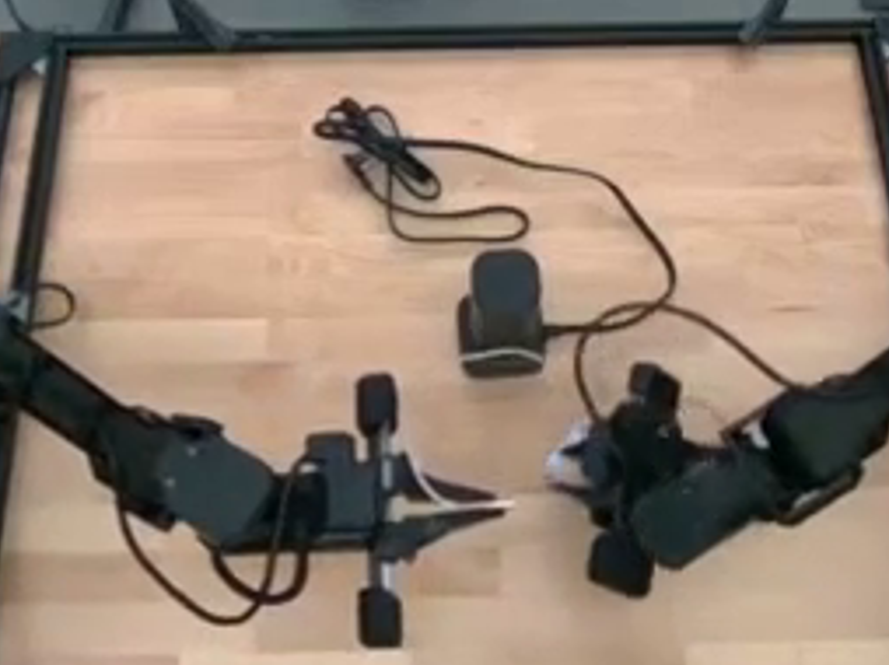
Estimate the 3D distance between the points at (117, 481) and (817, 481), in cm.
48.7
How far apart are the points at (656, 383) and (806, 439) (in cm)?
15.9
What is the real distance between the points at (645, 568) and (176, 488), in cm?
38.7
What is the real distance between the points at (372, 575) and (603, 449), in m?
0.197
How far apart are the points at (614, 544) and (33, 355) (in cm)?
45.6
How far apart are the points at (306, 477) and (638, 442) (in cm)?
25.8
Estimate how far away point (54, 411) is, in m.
0.723
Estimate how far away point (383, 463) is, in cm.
80.8
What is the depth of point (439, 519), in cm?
78.3
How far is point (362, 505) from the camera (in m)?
0.726
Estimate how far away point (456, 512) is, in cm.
78.7
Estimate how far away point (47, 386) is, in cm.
71.7
